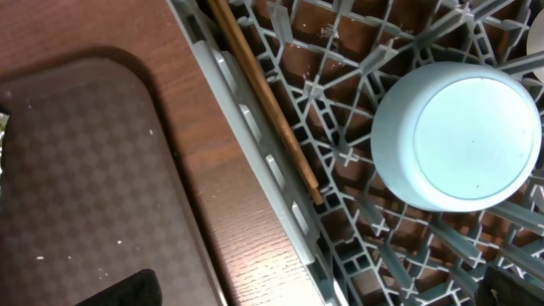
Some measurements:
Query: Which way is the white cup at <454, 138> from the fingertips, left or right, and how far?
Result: 0.092 m right.
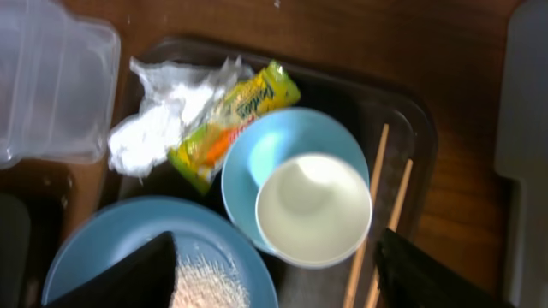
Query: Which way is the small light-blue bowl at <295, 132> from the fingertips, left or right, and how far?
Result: 0.020 m right.
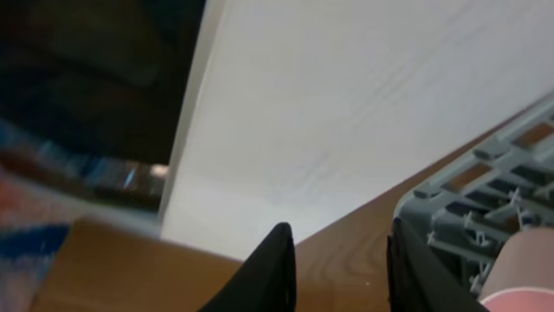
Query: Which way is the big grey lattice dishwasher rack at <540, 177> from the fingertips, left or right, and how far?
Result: 0.191 m right.
